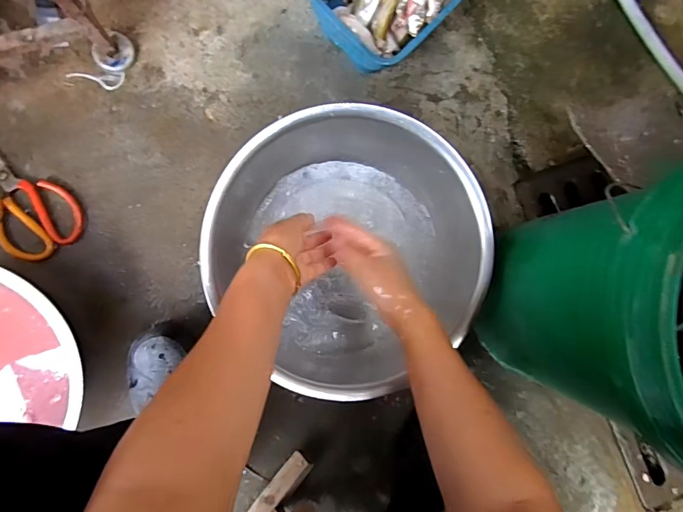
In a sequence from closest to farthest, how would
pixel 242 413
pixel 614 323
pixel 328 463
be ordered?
pixel 242 413
pixel 614 323
pixel 328 463

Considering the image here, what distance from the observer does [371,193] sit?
64.6 cm

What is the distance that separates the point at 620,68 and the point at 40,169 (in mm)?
938

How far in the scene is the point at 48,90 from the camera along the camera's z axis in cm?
59.5

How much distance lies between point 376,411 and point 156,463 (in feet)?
1.486

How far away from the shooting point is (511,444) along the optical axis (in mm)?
361

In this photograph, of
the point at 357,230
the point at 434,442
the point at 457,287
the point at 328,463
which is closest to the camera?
the point at 434,442

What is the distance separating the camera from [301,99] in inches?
25.01

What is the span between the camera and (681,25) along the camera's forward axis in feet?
2.347

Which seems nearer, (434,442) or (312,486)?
(434,442)

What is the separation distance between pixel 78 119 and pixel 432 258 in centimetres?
55.5

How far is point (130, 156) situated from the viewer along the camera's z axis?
0.606 metres

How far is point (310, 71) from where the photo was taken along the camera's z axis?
0.637 meters

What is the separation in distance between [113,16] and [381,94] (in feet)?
1.351

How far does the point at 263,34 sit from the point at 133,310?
1.504ft

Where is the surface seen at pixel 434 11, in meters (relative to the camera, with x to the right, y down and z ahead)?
(0.131, -0.344, 0.579)

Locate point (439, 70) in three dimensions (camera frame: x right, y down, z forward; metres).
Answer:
(0.162, -0.305, 0.675)

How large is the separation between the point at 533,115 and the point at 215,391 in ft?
2.167

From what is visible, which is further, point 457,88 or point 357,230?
point 457,88

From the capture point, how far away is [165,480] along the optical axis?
24.9 centimetres

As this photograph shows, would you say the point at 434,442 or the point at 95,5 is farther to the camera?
the point at 95,5

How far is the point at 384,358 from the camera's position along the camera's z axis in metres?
0.623

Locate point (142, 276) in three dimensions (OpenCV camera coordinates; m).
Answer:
(-0.291, 0.030, 0.606)
